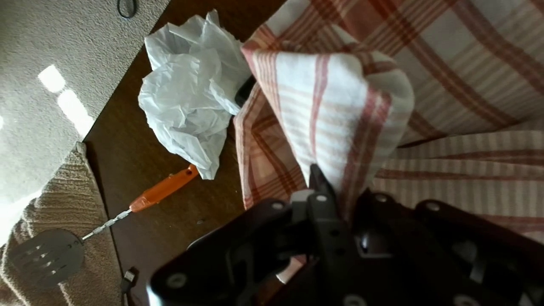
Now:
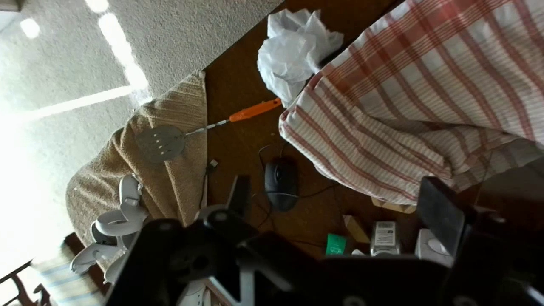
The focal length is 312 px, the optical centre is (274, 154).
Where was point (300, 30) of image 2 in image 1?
[194, 49]
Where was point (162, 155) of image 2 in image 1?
[54, 275]
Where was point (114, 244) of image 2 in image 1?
out of view
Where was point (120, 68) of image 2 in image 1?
hidden
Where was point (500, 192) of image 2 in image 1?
out of view
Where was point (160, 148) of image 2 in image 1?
[49, 265]
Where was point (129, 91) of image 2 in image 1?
hidden
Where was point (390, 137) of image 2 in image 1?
hidden
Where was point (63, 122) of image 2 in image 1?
hidden
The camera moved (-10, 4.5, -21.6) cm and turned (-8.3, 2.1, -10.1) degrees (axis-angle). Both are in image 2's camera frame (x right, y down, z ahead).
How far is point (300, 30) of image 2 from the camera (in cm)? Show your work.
In image 1: (194, 49)
Lens distortion: small
Without the rotation = (194, 49) rotated by (8.3, -2.1, 10.1) degrees = (201, -20)
Disparity in x = 201 − 300 = -99 px
Pixels from centre = 201 − 274 = -73 px
Depth = (focal length × move right − pixels from centre × move ahead) / disparity = (312 × (-10) − (-73) × (-21.6)) / (-99) = (-3120 − 1576.8) / (-99) = -4696.8 / (-99) = 47.4 cm
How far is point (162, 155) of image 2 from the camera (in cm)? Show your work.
In image 1: (54, 275)
Lens distortion: small
Without the rotation = (54, 275) rotated by (8.3, -2.1, 10.1) degrees = (31, 188)
Disparity in x = 31 − 162 = -131 px
Pixels from centre = 31 − 274 = -243 px
Depth = (focal length × move right − pixels from centre × move ahead) / disparity = (312 × (-10) − (-243) × (-21.6)) / (-131) = (-3120 − 5248.8) / (-131) = -8368.8 / (-131) = 63.9 cm
